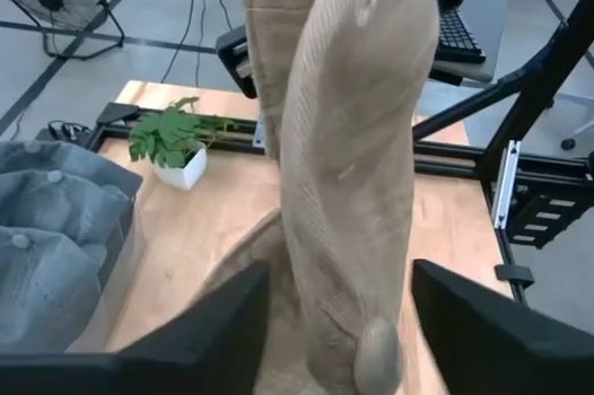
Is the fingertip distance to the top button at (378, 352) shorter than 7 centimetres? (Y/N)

Y

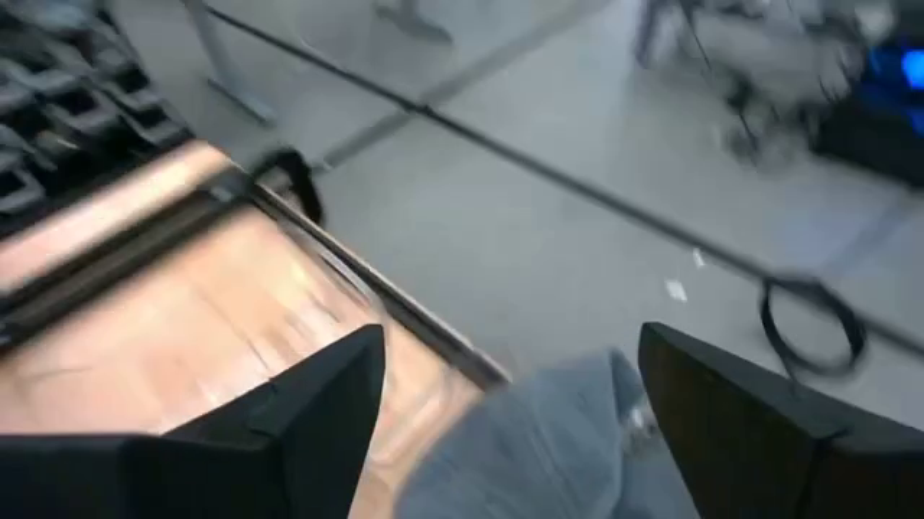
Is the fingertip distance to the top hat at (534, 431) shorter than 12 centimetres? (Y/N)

N

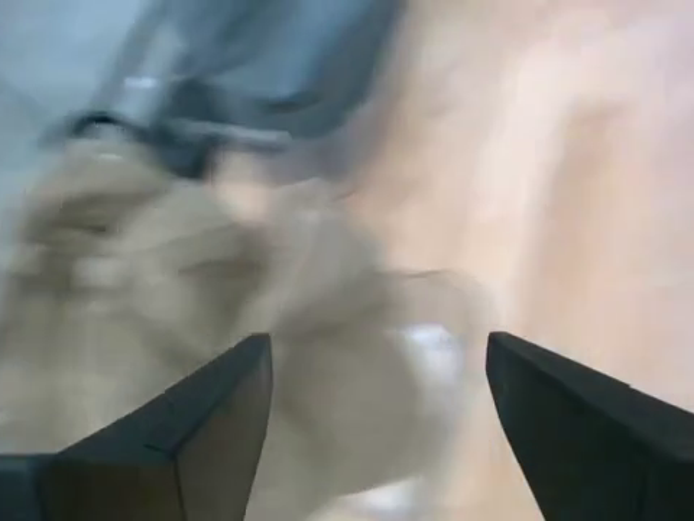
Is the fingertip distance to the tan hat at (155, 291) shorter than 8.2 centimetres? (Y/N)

N

